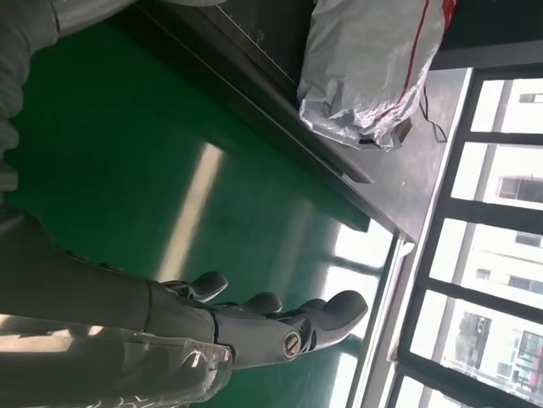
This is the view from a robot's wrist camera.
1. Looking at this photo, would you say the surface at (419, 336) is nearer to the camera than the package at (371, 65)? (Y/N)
N.
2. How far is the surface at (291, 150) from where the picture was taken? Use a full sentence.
The camera is separated from the surface at (291, 150) by 37.8 cm.
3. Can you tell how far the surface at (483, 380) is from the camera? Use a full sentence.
The range from the camera to the surface at (483, 380) is 161.7 cm.
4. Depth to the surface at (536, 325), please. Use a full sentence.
Along the camera's viewing axis, the surface at (536, 325) is 159.1 cm out.
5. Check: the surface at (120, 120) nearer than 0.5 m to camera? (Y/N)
Y.
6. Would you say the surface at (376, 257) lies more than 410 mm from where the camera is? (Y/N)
Y.
